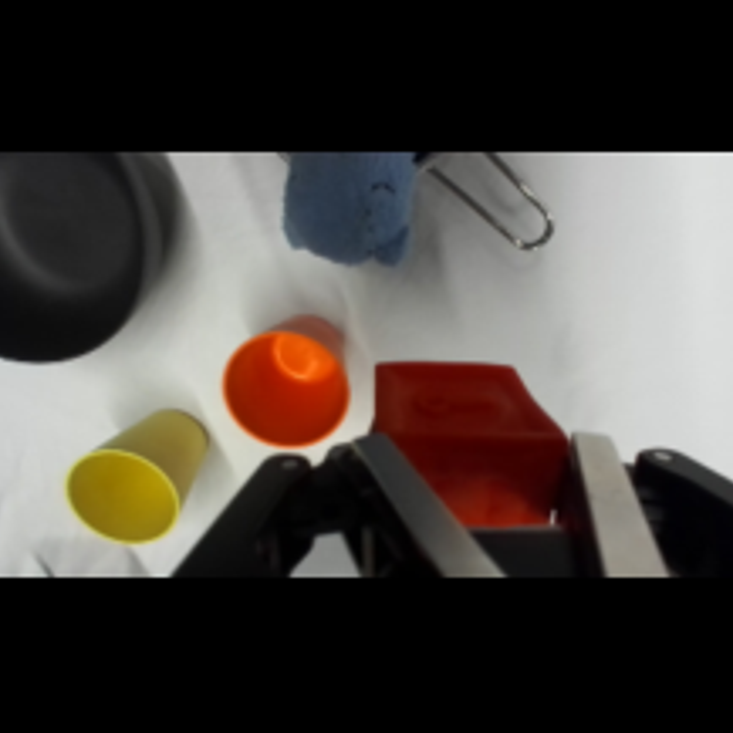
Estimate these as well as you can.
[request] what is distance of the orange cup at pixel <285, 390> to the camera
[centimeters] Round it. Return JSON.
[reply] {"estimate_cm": 31}
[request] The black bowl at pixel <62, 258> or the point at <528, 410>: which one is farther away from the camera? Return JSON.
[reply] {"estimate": "black bowl at pixel <62, 258>"}
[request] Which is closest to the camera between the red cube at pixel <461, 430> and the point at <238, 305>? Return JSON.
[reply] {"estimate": "red cube at pixel <461, 430>"}
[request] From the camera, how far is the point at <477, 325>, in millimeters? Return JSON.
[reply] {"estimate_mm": 309}
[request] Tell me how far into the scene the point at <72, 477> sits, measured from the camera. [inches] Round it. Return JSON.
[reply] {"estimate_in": 11}
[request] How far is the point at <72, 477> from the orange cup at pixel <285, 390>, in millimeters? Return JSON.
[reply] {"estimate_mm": 154}
